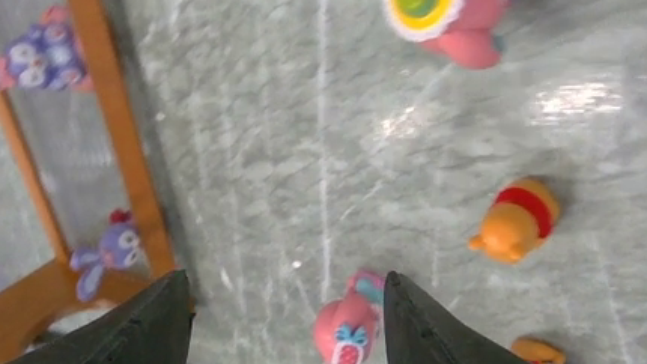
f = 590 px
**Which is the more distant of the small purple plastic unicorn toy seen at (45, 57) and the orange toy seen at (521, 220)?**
My answer is the small purple plastic unicorn toy.

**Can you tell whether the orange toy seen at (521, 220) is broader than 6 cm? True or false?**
False

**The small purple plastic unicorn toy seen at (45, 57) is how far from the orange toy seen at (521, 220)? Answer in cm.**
About 32.9 cm.

